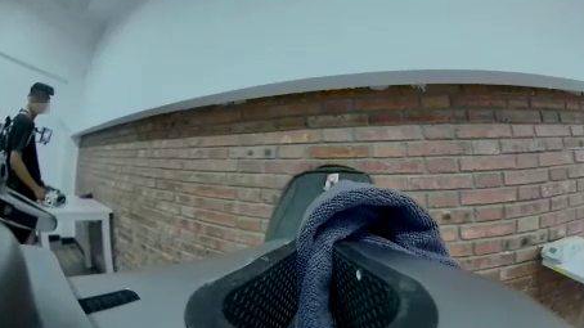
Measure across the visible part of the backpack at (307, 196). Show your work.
Real size: about 31.2 cm
Edges: (268, 225), (349, 167)
Size in pixels = sqrt((349 - 268)^2 + (225 - 167)^2) = 100 px
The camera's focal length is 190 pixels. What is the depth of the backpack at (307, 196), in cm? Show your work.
Distance = focal length * real size / size in pixels = 190 * 31.2 / 100 = 59.3 cm
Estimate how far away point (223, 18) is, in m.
0.827
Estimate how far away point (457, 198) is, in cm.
56.4
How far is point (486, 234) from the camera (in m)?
0.508
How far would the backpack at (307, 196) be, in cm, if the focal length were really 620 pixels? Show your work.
Distance = focal length * real size / size in pixels = 620 * 31.2 / 100 = 193.4 cm
